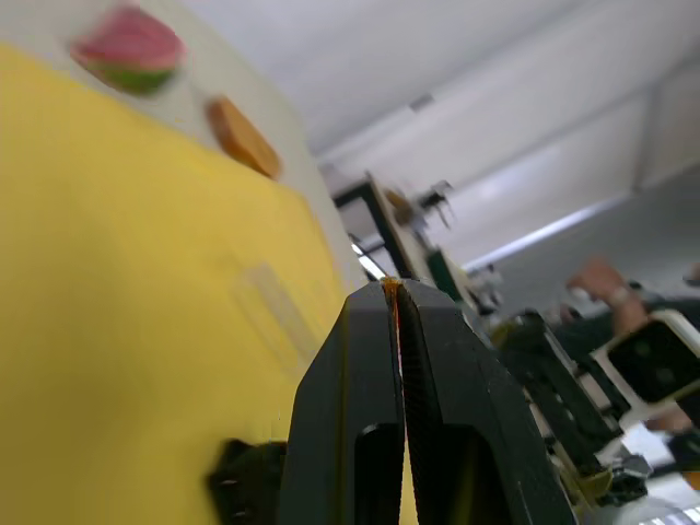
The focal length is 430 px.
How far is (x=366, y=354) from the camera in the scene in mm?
68

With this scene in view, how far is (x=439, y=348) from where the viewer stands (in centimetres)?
6.8

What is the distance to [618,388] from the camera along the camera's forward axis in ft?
0.81

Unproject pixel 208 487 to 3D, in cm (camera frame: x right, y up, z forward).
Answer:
(-7.1, -11.3, 21.2)

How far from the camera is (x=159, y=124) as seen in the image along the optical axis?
0.35 meters

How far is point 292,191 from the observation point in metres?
0.58

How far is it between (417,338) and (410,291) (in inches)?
0.57

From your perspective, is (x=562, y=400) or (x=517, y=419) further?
(x=562, y=400)

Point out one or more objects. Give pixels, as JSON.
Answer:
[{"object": "faint transparent rectangular cover", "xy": [275, 307]}]

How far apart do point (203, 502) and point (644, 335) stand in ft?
0.84

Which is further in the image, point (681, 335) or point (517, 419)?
point (681, 335)

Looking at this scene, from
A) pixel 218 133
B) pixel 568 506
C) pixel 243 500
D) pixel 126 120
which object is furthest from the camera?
pixel 218 133

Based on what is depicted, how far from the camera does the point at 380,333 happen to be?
2.86 inches

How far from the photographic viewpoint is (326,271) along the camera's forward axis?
552mm

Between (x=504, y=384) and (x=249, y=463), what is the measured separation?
18.3 centimetres

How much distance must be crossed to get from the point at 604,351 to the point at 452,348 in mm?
240

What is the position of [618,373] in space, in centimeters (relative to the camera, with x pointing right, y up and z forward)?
(15.7, -6.7, 25.0)

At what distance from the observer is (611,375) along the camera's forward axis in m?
0.25
